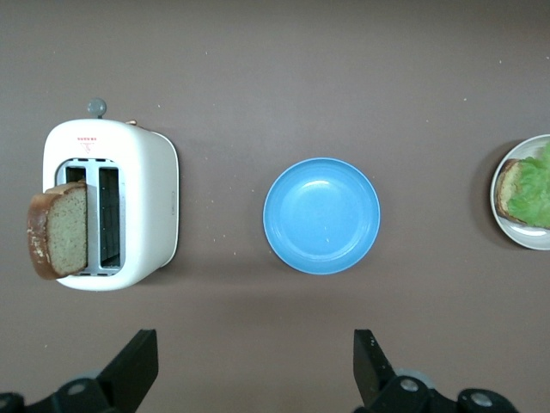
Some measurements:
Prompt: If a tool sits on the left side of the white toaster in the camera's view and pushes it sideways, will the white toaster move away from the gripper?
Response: No.

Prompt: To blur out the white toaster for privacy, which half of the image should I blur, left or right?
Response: Left.

